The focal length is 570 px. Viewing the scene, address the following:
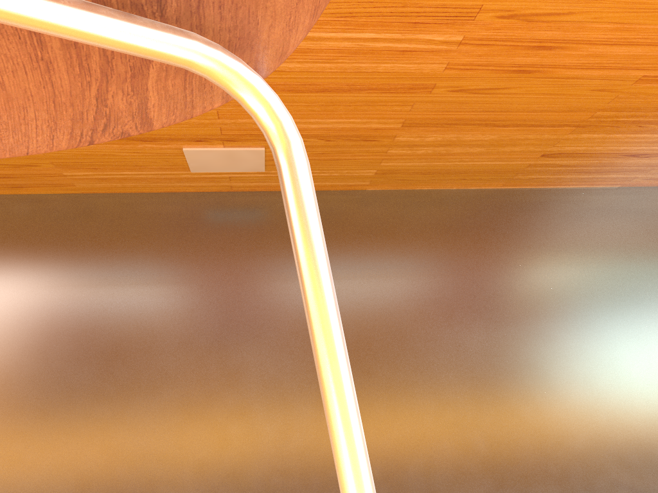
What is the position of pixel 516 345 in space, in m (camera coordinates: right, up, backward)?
(0.33, -0.18, -1.01)

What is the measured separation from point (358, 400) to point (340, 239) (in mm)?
280

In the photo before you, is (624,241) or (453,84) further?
(624,241)

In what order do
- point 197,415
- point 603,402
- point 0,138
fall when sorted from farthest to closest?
point 603,402
point 197,415
point 0,138

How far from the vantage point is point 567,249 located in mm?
1057

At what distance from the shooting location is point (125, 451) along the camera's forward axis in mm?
902

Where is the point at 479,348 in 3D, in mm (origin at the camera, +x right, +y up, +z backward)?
(263, -178, -999)

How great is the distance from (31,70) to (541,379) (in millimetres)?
976

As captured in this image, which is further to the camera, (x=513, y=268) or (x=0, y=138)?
(x=513, y=268)

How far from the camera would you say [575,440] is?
38.7 inches

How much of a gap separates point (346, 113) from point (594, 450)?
727 millimetres

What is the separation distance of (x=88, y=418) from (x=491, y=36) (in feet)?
2.63

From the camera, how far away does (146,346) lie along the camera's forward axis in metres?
0.94

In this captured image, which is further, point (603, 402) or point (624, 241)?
point (624, 241)

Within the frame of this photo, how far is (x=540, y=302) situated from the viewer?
103 cm

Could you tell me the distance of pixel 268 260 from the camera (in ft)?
3.25

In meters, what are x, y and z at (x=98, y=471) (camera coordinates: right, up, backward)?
(-0.36, -0.35, -0.89)

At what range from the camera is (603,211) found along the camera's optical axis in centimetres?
108

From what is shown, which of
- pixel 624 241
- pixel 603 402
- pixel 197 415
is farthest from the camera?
pixel 624 241

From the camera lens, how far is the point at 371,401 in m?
0.96

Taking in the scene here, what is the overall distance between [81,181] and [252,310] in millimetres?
349

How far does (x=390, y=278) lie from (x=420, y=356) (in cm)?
14

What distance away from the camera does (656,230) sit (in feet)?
3.56
